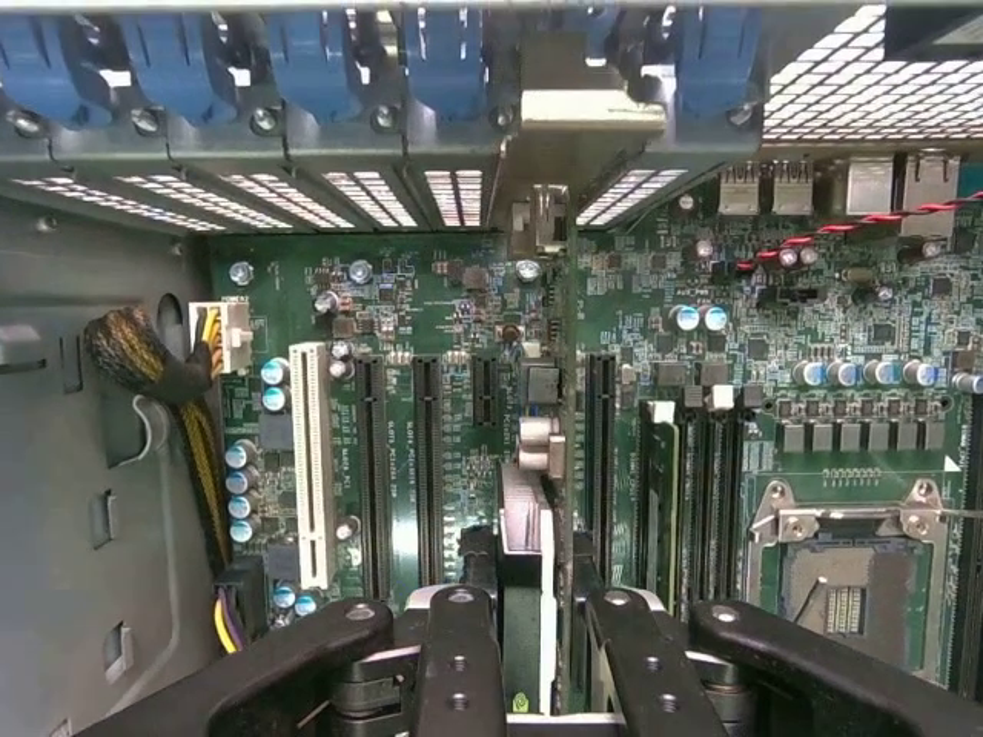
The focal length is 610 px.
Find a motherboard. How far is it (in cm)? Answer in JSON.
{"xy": [773, 413], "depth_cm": 22.1}
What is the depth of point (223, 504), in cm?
21.5
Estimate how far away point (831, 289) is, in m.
0.22
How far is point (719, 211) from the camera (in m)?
0.20
